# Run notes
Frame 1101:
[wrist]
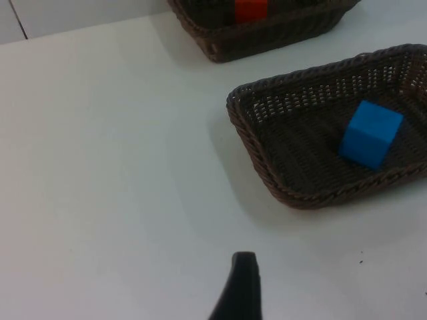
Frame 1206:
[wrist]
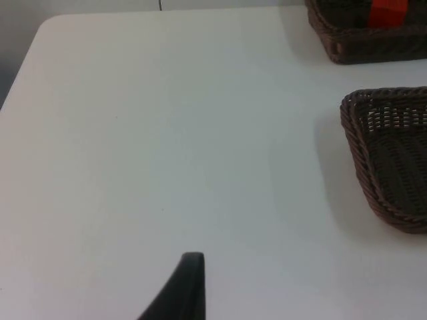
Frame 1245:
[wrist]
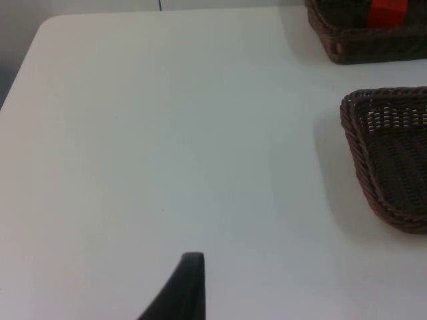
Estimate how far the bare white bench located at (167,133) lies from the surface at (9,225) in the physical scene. 21.8 cm
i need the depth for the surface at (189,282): 9.6 cm
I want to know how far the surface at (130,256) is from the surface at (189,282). 35.7 cm
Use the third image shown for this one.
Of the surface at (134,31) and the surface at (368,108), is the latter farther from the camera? No
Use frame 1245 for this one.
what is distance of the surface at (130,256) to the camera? 43.7 cm
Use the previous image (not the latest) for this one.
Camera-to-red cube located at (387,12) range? 60.1 cm
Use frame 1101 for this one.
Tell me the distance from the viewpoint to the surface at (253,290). 9.2 cm
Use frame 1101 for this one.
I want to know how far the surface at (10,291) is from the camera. 41.5 cm
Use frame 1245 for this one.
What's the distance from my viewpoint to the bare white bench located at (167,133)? 55.0 cm
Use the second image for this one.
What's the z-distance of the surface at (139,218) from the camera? 46.6 cm
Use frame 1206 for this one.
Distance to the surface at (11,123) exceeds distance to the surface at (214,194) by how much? 8.9 cm
